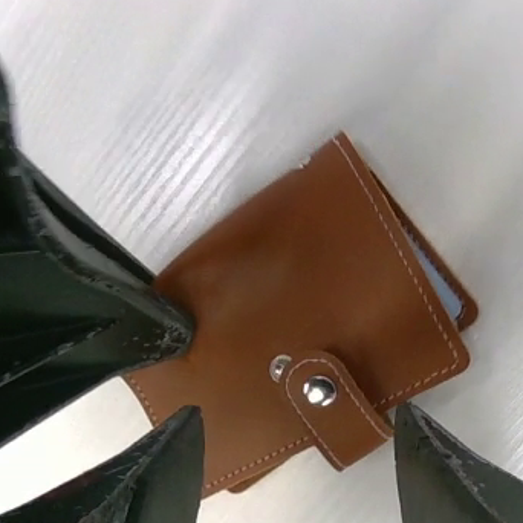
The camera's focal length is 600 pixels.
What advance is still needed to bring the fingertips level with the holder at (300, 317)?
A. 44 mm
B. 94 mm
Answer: A.
